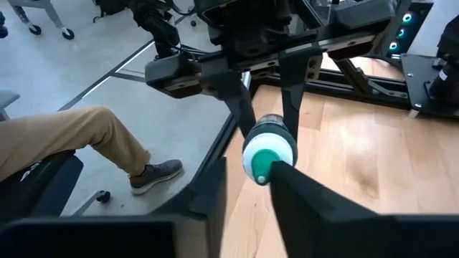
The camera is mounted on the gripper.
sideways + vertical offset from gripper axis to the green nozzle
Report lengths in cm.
right 0.6 / up 0.7
